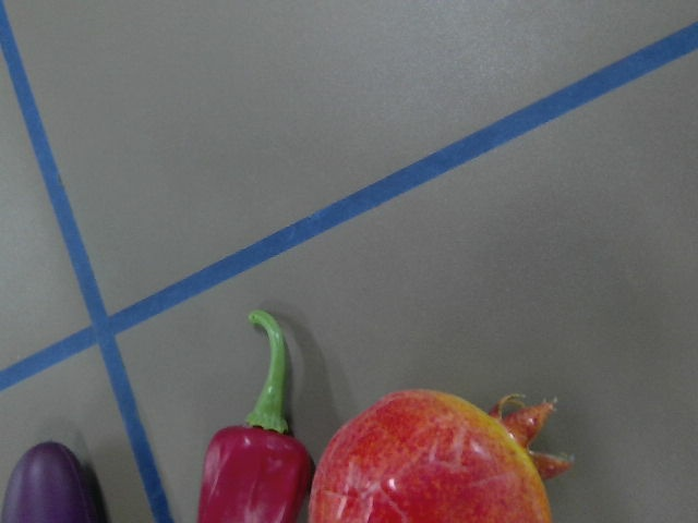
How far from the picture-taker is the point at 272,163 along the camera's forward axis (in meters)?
0.232

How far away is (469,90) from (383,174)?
0.165 feet

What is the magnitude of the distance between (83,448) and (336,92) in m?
0.209

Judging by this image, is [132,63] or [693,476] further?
[132,63]

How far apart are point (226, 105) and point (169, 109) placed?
0.031 meters

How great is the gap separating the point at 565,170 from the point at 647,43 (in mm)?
59

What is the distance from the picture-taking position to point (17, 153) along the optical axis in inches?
10.62

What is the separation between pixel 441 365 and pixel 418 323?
0.064ft

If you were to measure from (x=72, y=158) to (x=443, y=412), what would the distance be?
22.5 centimetres

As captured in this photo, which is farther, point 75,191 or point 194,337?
point 75,191

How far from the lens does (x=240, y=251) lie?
0.232 meters

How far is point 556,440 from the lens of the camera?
0.193 meters

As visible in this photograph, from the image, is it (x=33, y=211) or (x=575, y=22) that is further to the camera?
(x=33, y=211)

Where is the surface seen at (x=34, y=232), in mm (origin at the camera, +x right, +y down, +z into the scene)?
(-165, -14, 262)

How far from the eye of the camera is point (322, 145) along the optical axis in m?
0.227

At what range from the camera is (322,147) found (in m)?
0.227

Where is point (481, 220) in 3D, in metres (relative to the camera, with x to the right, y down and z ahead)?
(0.054, -0.016, 0.207)

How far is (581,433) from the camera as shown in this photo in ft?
0.628

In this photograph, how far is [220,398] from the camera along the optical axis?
0.750 ft

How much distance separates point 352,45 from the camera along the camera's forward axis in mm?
227

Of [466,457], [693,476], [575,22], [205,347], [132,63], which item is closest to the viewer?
[466,457]

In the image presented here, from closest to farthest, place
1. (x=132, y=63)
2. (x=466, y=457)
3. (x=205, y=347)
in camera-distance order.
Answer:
(x=466, y=457) < (x=205, y=347) < (x=132, y=63)

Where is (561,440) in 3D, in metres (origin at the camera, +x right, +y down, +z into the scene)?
(0.081, 0.070, 0.193)
